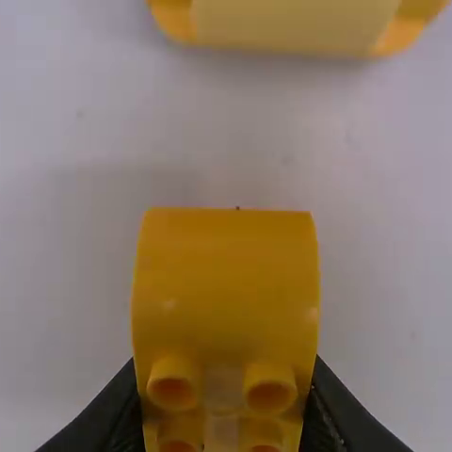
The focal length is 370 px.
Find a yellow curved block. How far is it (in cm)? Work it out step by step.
Position in the image: (225, 293)
Edges: (132, 329), (318, 329)
Size in the image = 318 − 132 = 186 px
Real size ≈ 3.4 cm
Depth = focal length × real size ÷ size in the image = 370 × 3.4 ÷ 186 = 6.8 cm
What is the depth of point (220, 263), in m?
0.07
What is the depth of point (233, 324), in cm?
6.6
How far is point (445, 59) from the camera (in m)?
0.09
